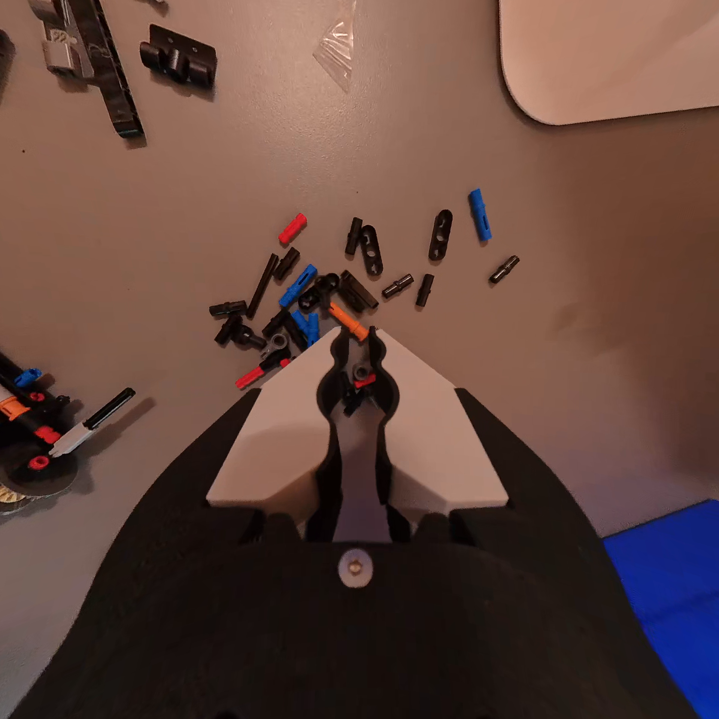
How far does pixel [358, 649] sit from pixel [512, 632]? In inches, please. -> approximately 0.9 inches
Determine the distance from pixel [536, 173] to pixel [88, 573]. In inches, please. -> approximately 12.4 inches
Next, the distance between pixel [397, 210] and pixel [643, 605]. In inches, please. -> approximately 9.7 inches
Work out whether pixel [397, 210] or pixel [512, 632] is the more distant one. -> pixel [397, 210]
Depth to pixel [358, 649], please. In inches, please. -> approximately 1.6 inches
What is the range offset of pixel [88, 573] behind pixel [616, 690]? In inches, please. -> approximately 4.9 inches
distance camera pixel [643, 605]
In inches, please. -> approximately 6.4 inches
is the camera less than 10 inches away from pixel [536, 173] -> yes
